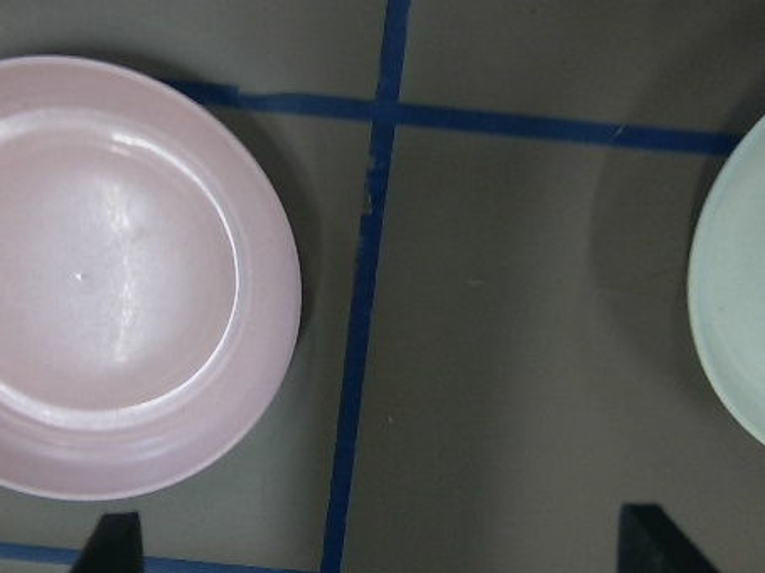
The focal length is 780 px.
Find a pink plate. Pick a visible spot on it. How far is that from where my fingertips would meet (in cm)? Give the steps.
Where the fingertips would meet: pixel (375, 526), depth ≈ 16.0 cm
Pink plate: pixel (68, 267), depth ≈ 35.9 cm
Ahead = object depth - fingertip depth = 35.9 - 16.0 = 19.9 cm
Right of the fingertips ≈ -12.6 cm
Down from the fingertips ≈ -4.8 cm
Straight-line distance = sqrt(ahead^2 + right^2 + down^2) = sqrt(19.9^2 + (-12.6)^2 + (-4.8)^2) = 24.0 cm
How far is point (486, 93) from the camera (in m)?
0.337
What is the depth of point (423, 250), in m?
0.356
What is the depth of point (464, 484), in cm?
38.7
